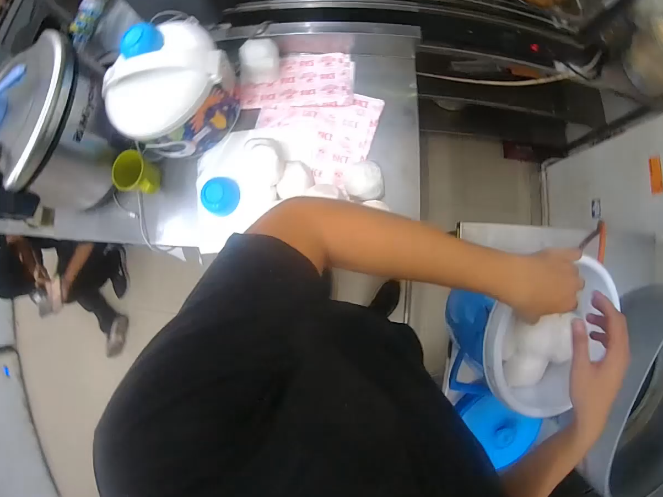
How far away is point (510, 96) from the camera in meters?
1.267

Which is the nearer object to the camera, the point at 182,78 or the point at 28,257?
the point at 182,78

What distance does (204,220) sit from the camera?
74.0cm

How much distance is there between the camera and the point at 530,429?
2.079 feet

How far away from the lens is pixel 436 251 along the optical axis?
0.326m

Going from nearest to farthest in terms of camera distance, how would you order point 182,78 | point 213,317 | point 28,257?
point 213,317 → point 182,78 → point 28,257

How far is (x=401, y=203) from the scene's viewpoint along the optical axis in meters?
0.715

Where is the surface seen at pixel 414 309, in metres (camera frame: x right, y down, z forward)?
(0.370, 0.276, 1.480)

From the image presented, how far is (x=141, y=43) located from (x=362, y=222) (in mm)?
542

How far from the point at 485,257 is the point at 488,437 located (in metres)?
0.571

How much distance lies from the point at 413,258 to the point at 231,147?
55.2 centimetres

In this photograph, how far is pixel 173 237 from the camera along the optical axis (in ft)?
2.464

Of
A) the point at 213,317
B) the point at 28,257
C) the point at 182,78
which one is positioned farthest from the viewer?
the point at 28,257

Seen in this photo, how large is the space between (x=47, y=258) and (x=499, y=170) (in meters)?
2.383

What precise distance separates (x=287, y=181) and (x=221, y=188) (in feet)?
0.474

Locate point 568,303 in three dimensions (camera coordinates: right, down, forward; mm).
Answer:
(297, 73, 345)

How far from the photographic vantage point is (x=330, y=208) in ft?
1.055

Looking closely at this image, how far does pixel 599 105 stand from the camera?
1.074 m

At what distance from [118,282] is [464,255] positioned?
192.6 cm

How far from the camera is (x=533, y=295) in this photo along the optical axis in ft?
1.074

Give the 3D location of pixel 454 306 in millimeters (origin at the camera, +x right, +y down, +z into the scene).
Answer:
(264, 126, 692)

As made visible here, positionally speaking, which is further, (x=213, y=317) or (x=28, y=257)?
(x=28, y=257)
